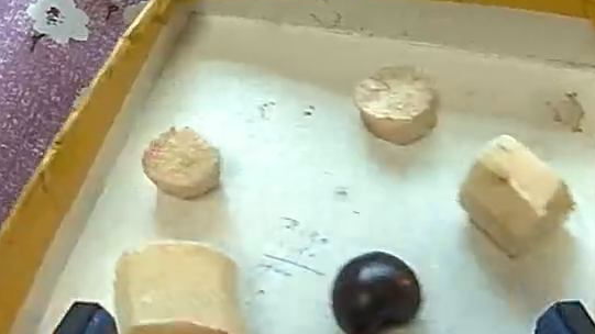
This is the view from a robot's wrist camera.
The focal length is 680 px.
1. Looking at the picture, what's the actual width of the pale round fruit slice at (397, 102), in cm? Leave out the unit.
3.0
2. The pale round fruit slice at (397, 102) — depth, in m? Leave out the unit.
0.246
